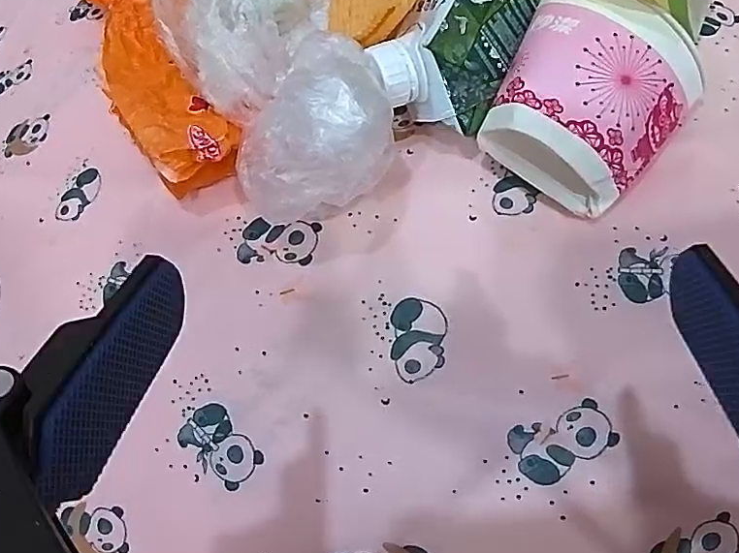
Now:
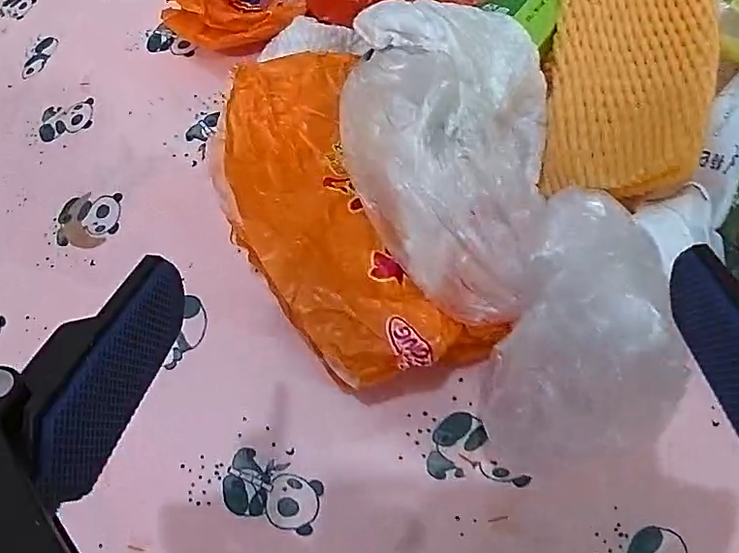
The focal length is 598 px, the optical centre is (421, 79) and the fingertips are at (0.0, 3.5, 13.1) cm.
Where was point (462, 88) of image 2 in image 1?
out of view
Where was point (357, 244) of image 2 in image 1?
[182, 93]
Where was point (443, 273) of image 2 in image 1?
[231, 99]
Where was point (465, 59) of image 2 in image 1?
out of view
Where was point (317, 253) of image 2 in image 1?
[154, 98]
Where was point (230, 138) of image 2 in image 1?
[107, 44]
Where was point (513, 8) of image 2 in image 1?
out of view
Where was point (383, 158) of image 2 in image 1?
[187, 26]
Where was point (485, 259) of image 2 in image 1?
[256, 84]
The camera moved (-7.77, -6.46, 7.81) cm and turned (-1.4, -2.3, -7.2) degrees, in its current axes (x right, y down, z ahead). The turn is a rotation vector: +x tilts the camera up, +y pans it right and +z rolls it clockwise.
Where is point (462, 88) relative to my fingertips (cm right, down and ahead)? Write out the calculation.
Same point in image 1: out of view, so can't triangulate
Depth: about 19.8 cm
Right of the camera = (x - centre x) * depth / focal length = (462 - 421) * 19.8 / 598 = 1.4 cm
Down from the camera = (y - centre y) * depth / focal length = (88 - 79) * 19.8 / 598 = 0.3 cm
Offset = (right, down, depth) - fingertips = (1.4, 0.3, 19.8) - (0.0, 3.5, 13.1) = (1.4, -3.2, 6.7) cm
Between the fingers? no
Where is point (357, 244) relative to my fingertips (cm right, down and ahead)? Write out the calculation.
Same point in image 1: (182, 93)
Lens distortion: small
With the camera's turn undone = (182, 93) rotated by (1.4, 2.3, 7.2) degrees = (210, 50)
Shift in y = 50 - 244 = -194 px
Pixels from centre = 50 - 79 = -29 px
Depth = (focal length * move down - pixels from centre * move ahead) / shift = (598 * (-6.46) - (-29) * 7.81) / (-194) = (-3863.08 - (-226.49)) / (-194) = -3636.59 / (-194) = 18.7 cm
Right of the camera: about -2.1 cm
Down from the camera: about 5.3 cm
Offset = (right, down, depth) - fingertips = (-2.1, 5.3, 18.7) - (0.0, 3.5, 13.1) = (-2.1, 1.8, 5.6) cm
Between the fingers? no
